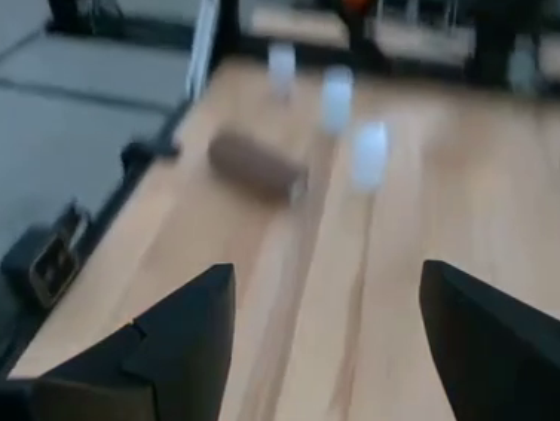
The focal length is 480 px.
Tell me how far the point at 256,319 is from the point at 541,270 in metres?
0.253

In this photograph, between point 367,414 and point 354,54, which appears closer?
point 367,414

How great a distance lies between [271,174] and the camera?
1.487ft

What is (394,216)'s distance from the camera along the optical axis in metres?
0.460

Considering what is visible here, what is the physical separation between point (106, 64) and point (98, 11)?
69.08 inches

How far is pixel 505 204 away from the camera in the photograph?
0.479m

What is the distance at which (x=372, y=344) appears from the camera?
0.357 metres

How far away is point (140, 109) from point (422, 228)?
5.953 ft

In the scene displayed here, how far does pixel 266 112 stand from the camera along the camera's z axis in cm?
58.5

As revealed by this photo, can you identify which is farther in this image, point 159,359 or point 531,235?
point 531,235

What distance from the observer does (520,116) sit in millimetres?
603

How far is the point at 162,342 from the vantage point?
0.068 meters

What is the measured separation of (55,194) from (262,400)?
1.525 meters

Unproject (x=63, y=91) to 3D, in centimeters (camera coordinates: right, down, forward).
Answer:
(-96.9, -53.2, 212.3)

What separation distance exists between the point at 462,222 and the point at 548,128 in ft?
0.757

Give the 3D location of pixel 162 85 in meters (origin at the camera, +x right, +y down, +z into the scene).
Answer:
(-0.542, -0.577, 2.203)

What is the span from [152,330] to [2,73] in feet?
8.451

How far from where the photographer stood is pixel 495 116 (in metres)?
0.601

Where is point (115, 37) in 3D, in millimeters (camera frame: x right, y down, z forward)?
(-244, -255, 701)

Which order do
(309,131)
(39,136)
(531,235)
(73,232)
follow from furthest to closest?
(39,136) → (309,131) → (531,235) → (73,232)

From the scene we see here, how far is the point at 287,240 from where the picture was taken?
431 mm

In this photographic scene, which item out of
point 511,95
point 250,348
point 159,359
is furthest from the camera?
point 511,95

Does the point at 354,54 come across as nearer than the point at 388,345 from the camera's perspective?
No
